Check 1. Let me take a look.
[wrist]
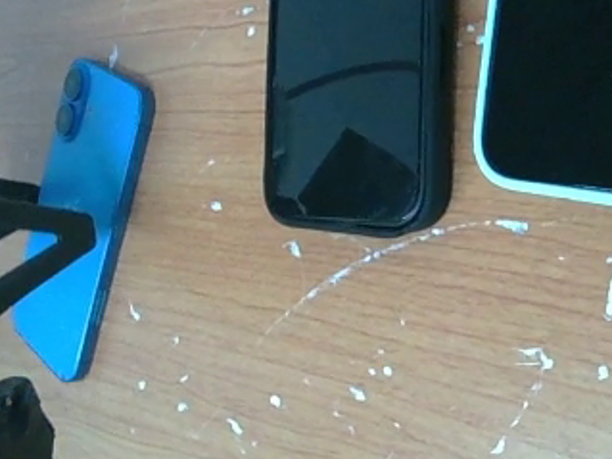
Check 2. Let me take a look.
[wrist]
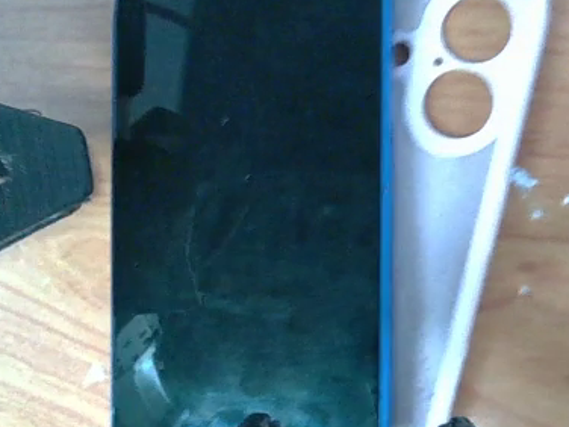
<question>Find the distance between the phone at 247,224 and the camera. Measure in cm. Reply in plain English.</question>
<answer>Roughly 14.2 centimetres from the viewpoint.</answer>
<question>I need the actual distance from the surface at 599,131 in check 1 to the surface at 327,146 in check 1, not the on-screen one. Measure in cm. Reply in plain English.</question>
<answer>9.6 centimetres</answer>
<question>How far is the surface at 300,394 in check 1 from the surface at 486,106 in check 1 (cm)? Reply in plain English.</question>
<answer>It's about 12.7 centimetres.</answer>
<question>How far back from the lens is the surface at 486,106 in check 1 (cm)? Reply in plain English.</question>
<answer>Roughly 20.3 centimetres from the viewpoint.</answer>
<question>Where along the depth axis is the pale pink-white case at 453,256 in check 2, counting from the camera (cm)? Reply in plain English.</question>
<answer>Around 13.5 centimetres.</answer>
